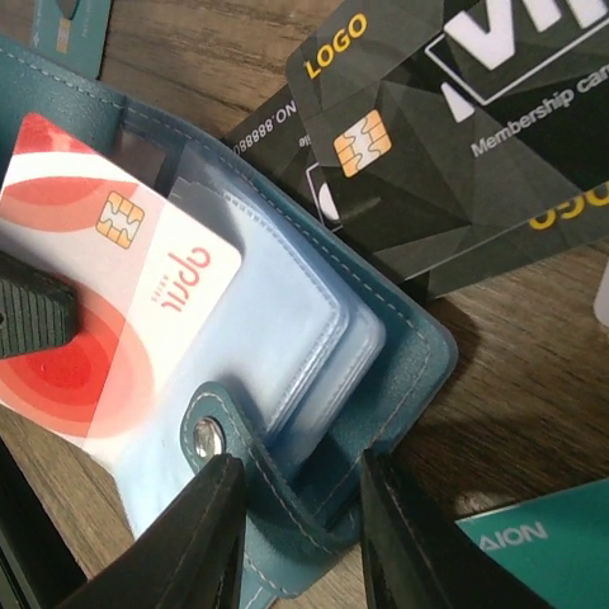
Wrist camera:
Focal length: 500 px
the red-and-white card @ 107,305 depth - 120 mm
the red-and-white card @ 107,305 L/R - left
EE vertical move in image to aim at the red-and-white card @ 107,305 - up
